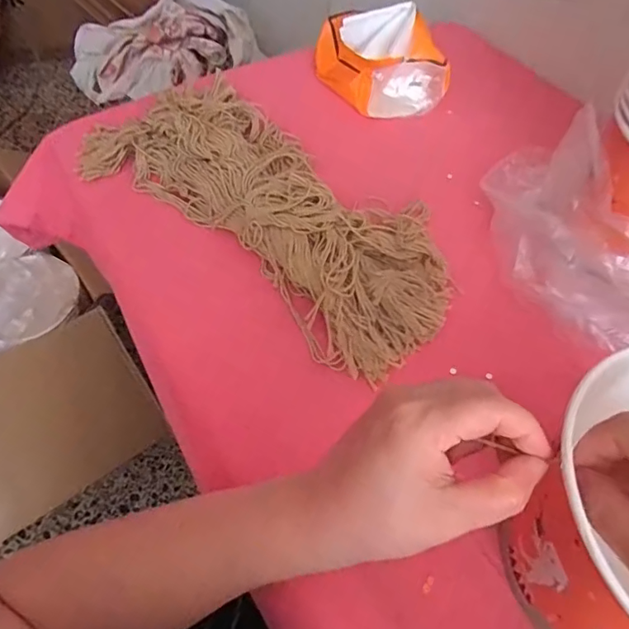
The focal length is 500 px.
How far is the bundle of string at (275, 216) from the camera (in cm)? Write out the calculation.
Endpoints: (147, 110), (435, 336)
Physical size: about 33.7 cm
Size in pixels = sqrt((435 - 147)^2 + (336 - 110)^2) = 366 px
Depth = focal length * physical size / size in pixels = 500 * 33.7 / 366 = 46.0 cm
